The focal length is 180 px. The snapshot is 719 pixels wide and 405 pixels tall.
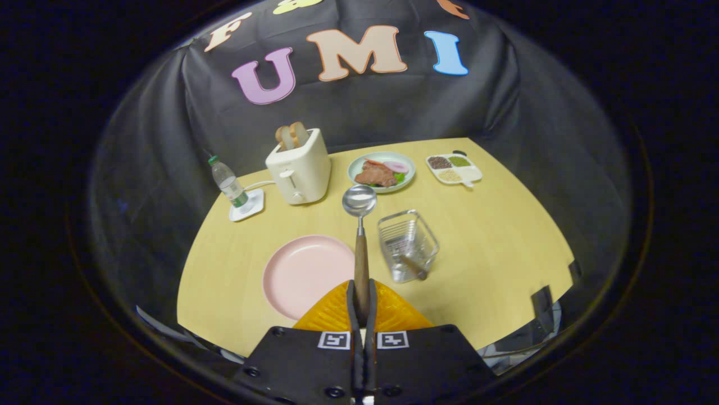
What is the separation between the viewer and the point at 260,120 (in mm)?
615

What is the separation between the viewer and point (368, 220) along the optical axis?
0.44 metres

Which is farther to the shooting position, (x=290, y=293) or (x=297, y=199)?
(x=297, y=199)

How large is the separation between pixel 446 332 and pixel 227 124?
100.3cm

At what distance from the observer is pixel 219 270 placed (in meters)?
0.36

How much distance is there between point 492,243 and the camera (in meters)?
0.33

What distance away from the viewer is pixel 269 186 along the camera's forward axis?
2.021ft

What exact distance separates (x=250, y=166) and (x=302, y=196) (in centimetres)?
55.7

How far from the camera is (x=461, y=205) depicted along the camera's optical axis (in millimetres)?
428

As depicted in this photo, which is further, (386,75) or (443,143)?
(443,143)

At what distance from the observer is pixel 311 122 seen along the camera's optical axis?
2.146 ft

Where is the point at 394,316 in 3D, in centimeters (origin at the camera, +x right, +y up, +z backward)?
(1.8, -7.2, -8.9)

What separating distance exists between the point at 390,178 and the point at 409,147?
0.31 metres

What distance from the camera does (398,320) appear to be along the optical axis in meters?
0.09

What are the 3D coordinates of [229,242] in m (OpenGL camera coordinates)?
(-0.399, -0.113, -0.436)

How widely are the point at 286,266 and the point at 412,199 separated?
1.166ft

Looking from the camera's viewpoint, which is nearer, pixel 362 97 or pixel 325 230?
pixel 325 230

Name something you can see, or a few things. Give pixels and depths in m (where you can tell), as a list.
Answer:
- fork (414, 266): 0.276 m
- water bottle (229, 185)
- cream toaster (299, 166): 0.409 m
- pink plate (300, 273): 0.348 m
- spoon (360, 225)
- yellow table (505, 253): 0.304 m
